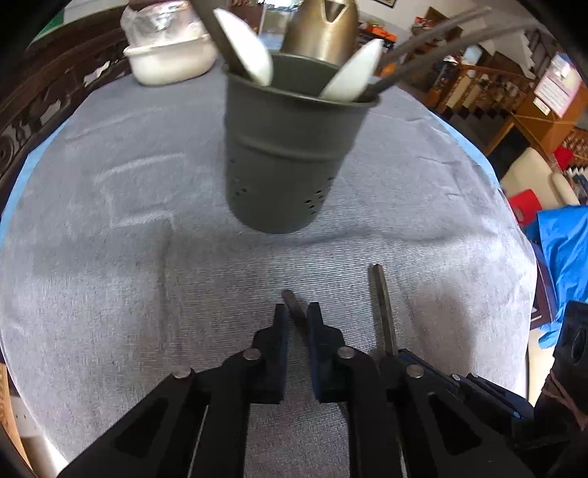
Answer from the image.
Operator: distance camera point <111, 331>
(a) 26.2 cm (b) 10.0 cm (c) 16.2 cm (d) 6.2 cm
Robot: b
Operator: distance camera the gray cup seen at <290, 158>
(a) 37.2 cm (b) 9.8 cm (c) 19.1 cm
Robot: b
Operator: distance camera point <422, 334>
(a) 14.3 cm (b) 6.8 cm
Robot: a
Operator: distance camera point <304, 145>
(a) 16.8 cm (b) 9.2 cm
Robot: b
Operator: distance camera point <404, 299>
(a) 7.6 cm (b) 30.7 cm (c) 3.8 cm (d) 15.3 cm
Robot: d
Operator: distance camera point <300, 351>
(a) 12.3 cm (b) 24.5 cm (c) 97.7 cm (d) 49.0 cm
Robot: a
